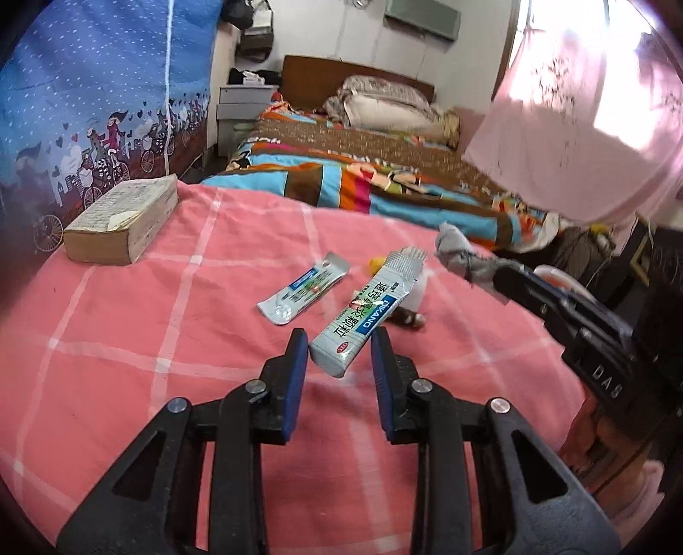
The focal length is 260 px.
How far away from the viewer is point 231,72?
5.163ft

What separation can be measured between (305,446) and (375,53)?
107.30 inches

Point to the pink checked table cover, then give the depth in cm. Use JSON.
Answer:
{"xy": [127, 324], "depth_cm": 12.9}

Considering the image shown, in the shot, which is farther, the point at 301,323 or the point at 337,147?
the point at 337,147

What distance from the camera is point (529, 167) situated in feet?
3.624

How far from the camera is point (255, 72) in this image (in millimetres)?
1654

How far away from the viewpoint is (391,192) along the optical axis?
590mm

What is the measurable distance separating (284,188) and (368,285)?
0.419m

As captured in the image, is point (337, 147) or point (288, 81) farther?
point (288, 81)

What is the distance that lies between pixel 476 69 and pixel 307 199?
214.6 centimetres

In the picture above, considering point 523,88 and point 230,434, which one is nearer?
point 230,434

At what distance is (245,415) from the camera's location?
0.210ft

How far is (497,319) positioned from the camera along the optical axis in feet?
0.678

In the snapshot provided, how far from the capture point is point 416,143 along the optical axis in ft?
5.293

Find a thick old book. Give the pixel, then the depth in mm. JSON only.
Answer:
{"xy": [124, 217], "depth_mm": 167}

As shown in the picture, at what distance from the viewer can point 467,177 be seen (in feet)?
3.712

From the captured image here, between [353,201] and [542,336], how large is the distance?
1.469 feet

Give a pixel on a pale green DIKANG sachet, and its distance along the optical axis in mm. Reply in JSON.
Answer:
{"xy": [366, 311], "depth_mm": 128}

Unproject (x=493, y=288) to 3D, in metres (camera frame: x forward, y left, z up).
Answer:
(0.140, -0.096, -0.010)

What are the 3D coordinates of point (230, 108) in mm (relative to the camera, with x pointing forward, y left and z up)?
(1585, 803, 1241)

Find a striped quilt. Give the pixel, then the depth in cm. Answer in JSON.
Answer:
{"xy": [384, 188], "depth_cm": 60.5}
